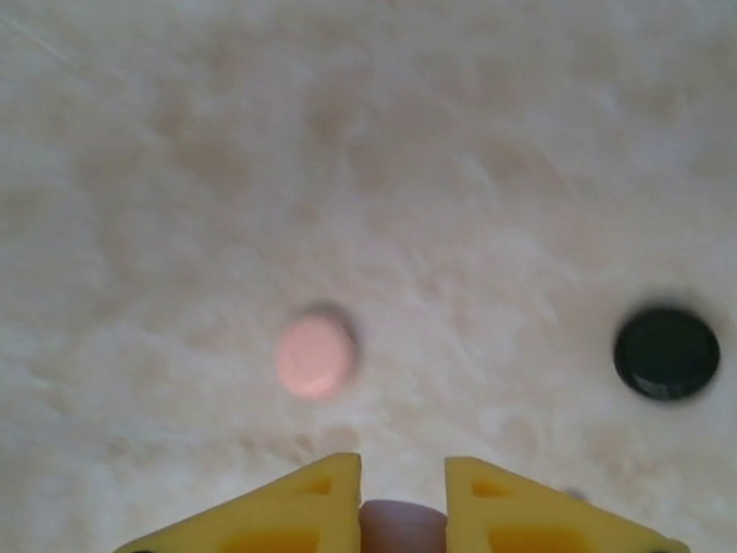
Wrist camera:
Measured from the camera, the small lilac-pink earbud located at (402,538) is 9.3cm away.
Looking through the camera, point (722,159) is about 31.5cm away.
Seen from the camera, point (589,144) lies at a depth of 34.3cm.
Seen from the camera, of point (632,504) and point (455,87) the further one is point (455,87).
